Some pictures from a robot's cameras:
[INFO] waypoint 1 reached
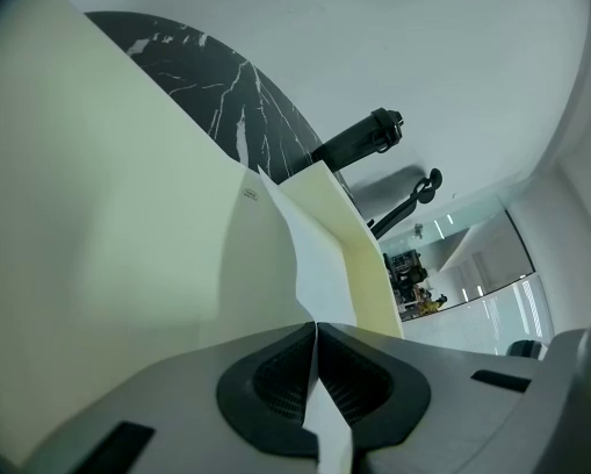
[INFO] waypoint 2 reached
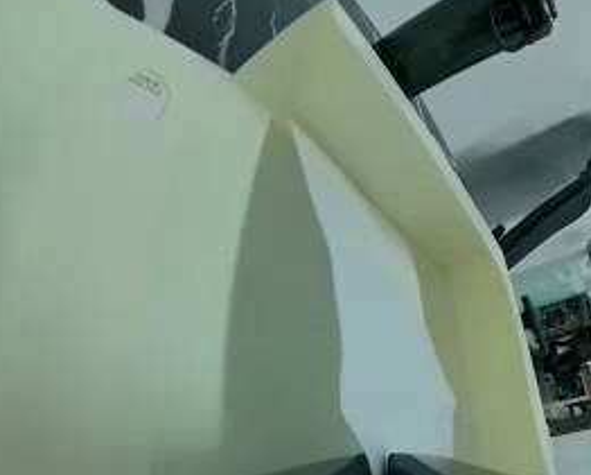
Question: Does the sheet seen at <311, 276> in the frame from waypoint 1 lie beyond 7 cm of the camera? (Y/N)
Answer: Y

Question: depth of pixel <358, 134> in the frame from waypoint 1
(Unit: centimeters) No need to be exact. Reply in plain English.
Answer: The z-distance from the camera to pixel <358, 134> in the frame from waypoint 1 is 33 cm.

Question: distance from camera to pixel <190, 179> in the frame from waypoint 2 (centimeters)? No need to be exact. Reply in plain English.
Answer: Pixel <190, 179> in the frame from waypoint 2 sits 12 cm from the camera.

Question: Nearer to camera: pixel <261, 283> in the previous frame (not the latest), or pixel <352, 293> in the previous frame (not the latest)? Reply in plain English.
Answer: Pixel <261, 283> in the previous frame (not the latest) and pixel <352, 293> in the previous frame (not the latest) differ in depth, and the closer of them is pixel <261, 283> in the previous frame (not the latest).

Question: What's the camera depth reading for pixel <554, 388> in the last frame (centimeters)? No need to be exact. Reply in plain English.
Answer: Seen from the camera, pixel <554, 388> in the last frame lies at a depth of 350 cm.

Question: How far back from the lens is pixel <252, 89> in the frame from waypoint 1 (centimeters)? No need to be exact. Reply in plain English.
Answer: From the look of it, pixel <252, 89> in the frame from waypoint 1 is 26 cm from the camera.

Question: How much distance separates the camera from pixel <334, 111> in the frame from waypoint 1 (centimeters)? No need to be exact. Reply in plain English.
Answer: Pixel <334, 111> in the frame from waypoint 1 is at a depth of 60 cm.

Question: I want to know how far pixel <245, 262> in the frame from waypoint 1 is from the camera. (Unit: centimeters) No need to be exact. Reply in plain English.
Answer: Relative to the camera, pixel <245, 262> in the frame from waypoint 1 sits at a depth of 13 cm.

